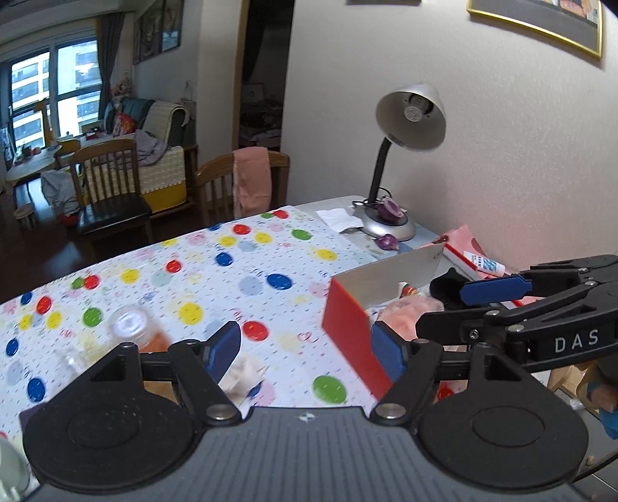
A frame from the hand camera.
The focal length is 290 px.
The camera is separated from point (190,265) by 0.55 meters.
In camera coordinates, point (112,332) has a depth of 0.20 meters.
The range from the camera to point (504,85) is 0.51 meters.
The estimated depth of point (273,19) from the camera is 2.73 meters.
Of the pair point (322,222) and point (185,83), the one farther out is point (185,83).
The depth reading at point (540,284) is 0.15 meters.
